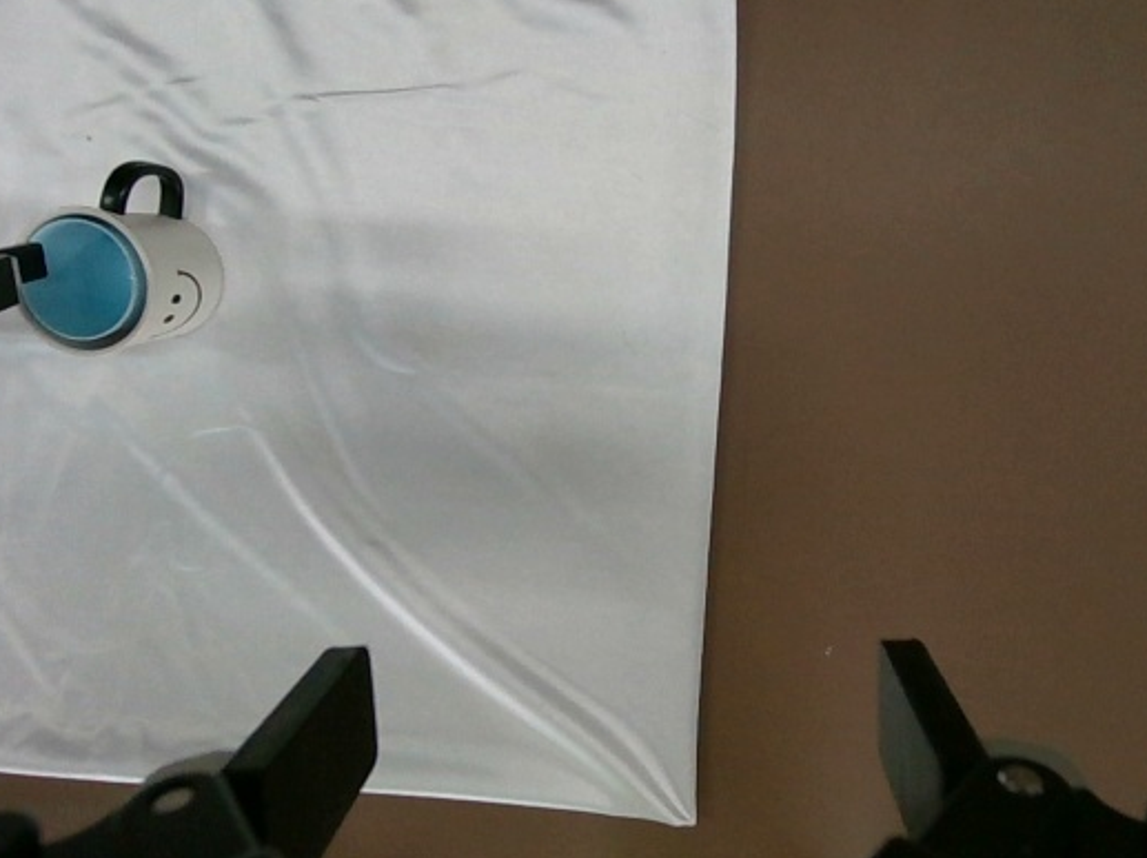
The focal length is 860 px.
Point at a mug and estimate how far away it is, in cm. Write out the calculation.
Position in the image: (136, 278)
Edges: (83, 208), (150, 341)
Size in pixels = sqrt((150 - 83)^2 + (341 - 208)^2) = 149 px
Actual size ≈ 9.0 cm
Distance from the camera = focal length * actual size / size in pixels = 860 * 9.0 / 149 = 51.9 cm
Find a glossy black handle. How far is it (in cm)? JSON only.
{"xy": [127, 174], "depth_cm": 54.8}
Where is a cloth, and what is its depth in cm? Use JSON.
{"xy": [427, 63], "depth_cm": 58.6}
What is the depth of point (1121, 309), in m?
0.58
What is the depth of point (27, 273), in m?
0.52
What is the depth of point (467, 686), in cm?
65.1
